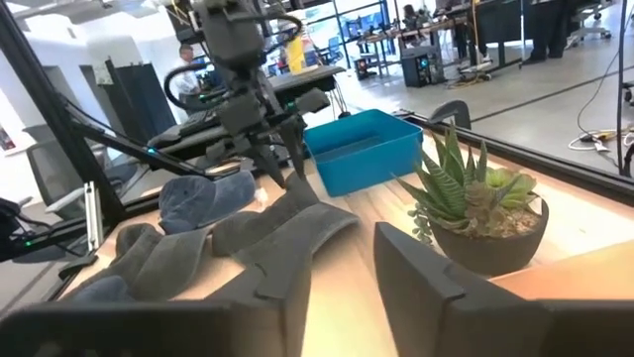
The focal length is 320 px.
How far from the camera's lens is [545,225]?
27.1 centimetres

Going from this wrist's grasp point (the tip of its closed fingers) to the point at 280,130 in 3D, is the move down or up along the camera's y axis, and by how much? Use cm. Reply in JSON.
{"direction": "up", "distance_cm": 8.5}

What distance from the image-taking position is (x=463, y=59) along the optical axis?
435.6 cm

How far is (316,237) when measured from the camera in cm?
39.4

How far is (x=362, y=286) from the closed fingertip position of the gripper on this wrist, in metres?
0.25

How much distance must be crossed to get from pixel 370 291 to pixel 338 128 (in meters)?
0.47

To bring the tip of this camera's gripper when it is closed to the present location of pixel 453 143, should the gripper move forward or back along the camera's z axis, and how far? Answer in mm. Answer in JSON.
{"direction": "forward", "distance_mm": 175}

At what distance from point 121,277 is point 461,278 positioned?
0.44 metres

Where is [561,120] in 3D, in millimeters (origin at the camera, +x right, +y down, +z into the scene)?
(1897, -463, 2444)

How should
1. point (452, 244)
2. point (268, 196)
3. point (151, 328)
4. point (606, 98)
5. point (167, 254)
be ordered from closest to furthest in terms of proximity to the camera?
point (151, 328) < point (452, 244) < point (167, 254) < point (268, 196) < point (606, 98)

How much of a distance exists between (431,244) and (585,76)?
3867 mm

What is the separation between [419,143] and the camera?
0.52 m

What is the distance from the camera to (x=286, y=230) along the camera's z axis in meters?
0.43

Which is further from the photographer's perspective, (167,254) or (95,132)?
(95,132)

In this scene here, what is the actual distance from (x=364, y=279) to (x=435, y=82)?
4503mm

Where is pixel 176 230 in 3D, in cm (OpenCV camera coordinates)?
(-23.9, 8.6, 55.3)

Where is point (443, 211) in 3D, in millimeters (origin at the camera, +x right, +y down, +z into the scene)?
(117, 28, 291)

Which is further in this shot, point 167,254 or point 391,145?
point 391,145

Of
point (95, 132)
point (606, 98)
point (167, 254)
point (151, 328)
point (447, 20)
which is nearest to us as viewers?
point (151, 328)

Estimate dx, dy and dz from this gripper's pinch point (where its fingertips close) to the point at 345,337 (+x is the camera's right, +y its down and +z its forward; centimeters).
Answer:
(1.7, 12.3, 17.8)

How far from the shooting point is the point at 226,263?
0.45 metres

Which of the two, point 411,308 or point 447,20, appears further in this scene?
point 447,20

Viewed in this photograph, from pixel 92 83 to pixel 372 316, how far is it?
517.3cm

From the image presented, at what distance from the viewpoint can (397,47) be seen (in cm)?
455.8

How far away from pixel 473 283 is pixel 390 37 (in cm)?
476.3

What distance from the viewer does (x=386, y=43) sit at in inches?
183.18

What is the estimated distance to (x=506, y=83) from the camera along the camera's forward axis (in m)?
3.62
